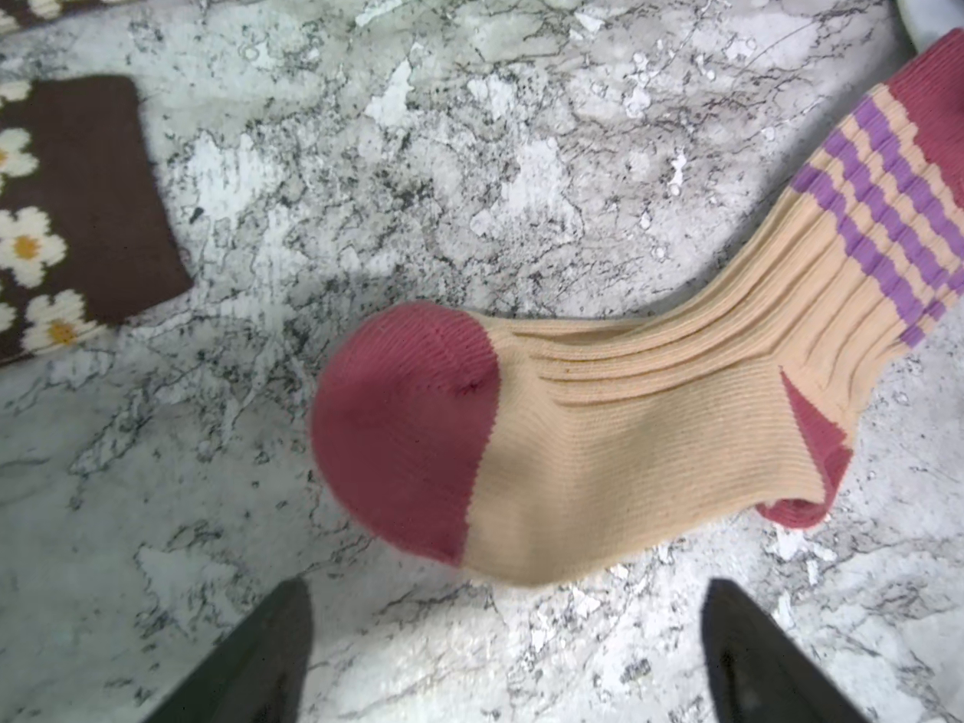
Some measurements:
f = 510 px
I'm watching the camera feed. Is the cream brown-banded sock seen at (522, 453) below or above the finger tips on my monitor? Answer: Above
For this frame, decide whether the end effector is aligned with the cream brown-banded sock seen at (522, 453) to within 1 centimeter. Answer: No
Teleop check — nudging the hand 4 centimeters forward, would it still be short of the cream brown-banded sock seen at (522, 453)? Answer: Yes
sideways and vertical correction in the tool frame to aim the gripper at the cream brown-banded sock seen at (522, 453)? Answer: Right 0.9 centimeters, down 2.5 centimeters
